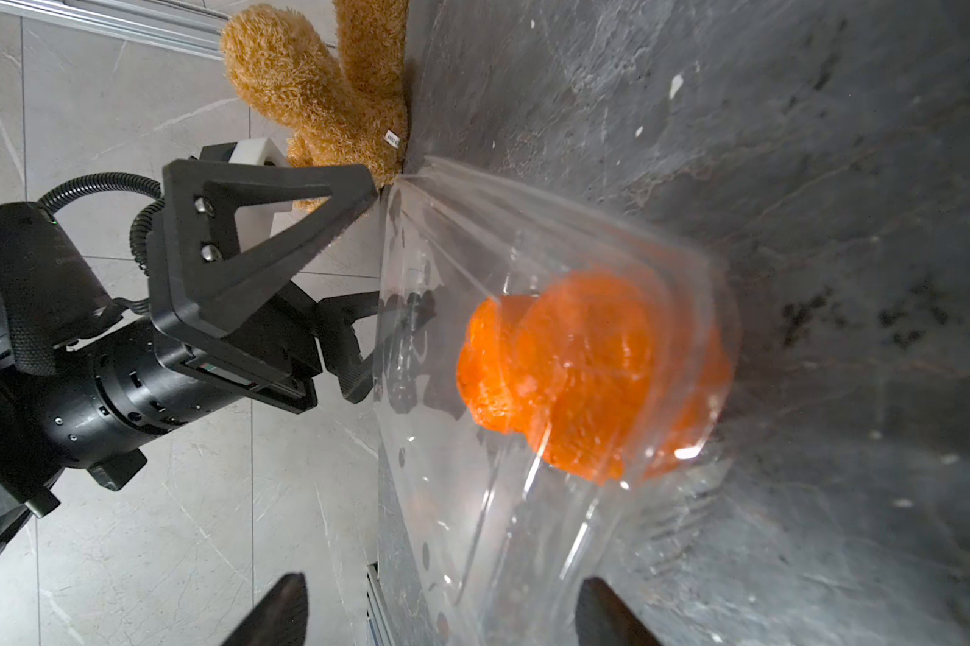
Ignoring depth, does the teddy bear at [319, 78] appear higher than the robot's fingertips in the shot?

Yep.

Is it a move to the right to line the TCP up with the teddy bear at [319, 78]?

Nope.

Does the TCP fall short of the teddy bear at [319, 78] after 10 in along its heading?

Yep.

